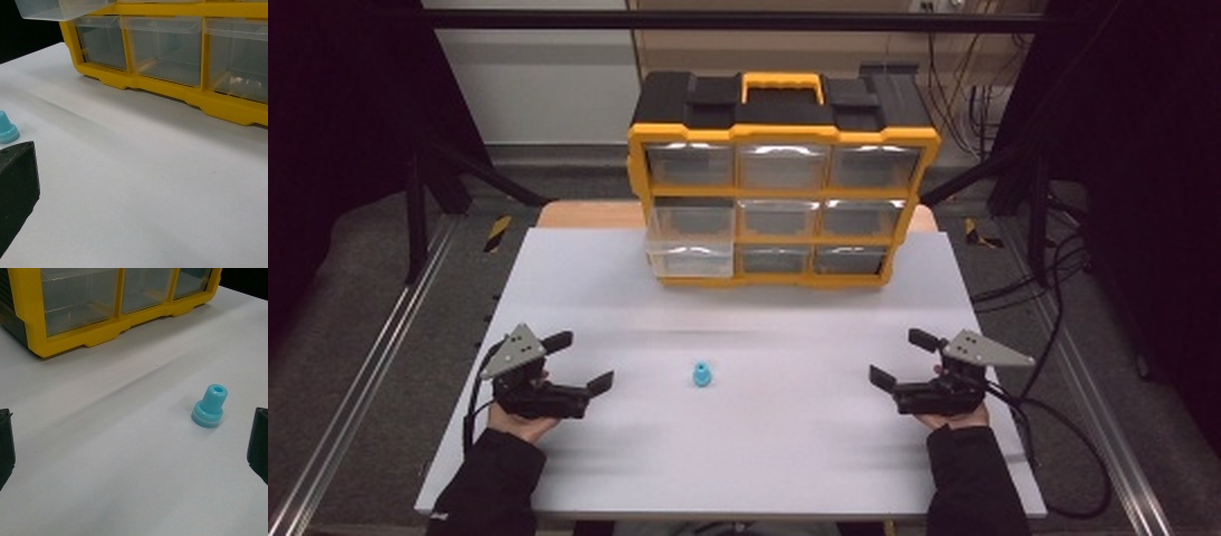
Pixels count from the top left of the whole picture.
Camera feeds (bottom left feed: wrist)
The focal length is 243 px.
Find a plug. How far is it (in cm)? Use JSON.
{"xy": [209, 406], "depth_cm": 21.9}
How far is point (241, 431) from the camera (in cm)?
22.6
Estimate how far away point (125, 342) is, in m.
0.342
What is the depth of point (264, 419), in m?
0.080
